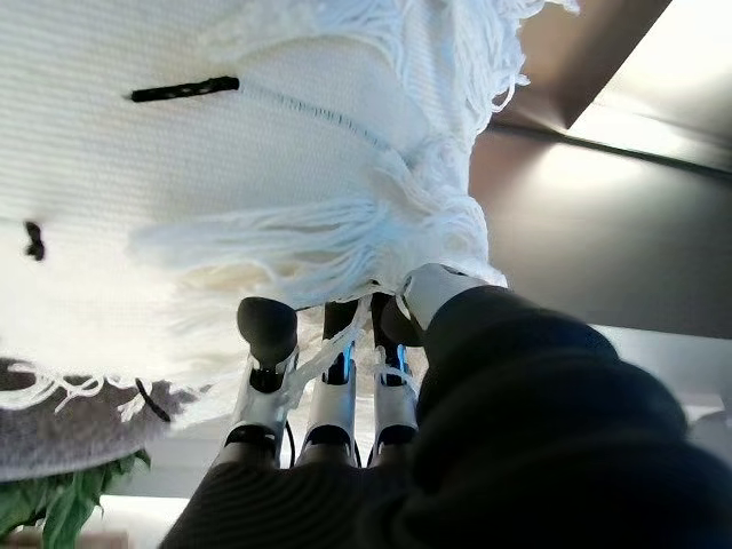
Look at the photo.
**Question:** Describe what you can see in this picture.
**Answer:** My robotic hand, with black and silver fingers, is gripping the fringed edge of a white woven cloth with black marks on it, with some green leaves in the lower left corner.

**Question:** For this image, determine the depth of pixel 368,292. Round it. Tell me briefly.
**Answer:** Around 14cm.

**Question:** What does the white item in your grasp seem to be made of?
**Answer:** Woven fabric

